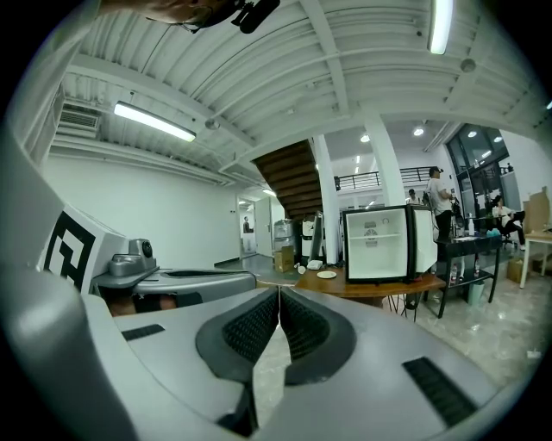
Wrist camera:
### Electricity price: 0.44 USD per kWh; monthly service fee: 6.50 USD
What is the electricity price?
0.44 USD per kWh

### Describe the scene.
A wide-angle view shows a bright indoor space with white walls, a ribbed white ceiling and strip lights. A mini fridge with its door open sits on a wooden table, with a staircase behind it. A few people are on the right, near a dark table.

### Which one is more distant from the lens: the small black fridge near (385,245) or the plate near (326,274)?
plate

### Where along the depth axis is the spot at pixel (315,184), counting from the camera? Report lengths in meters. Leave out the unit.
3.67

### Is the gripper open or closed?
The gripper looks nearly closed, with its tips together.

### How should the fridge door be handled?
Push it gently by its outer edge so the fridge doesn't shift on the table.

